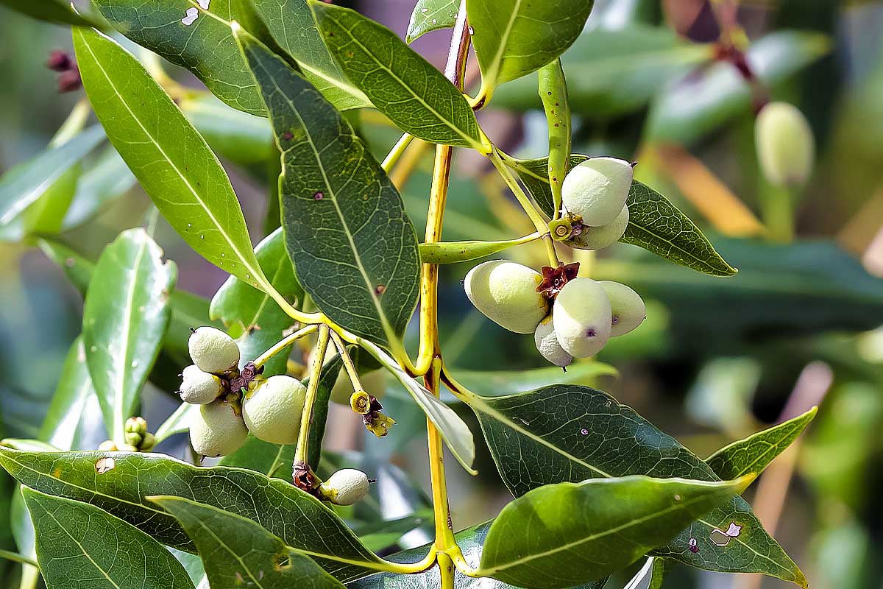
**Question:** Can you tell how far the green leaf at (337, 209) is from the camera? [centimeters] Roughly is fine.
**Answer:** ~29 cm

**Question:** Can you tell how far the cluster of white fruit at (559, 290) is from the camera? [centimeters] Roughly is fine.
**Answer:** ~30 cm

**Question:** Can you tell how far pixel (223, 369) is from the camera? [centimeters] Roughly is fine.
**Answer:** ~31 cm

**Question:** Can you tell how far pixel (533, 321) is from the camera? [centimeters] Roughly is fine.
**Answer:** ~31 cm

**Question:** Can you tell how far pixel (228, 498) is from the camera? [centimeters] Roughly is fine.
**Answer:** ~30 cm

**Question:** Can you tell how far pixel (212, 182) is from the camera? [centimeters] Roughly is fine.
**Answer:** ~32 cm

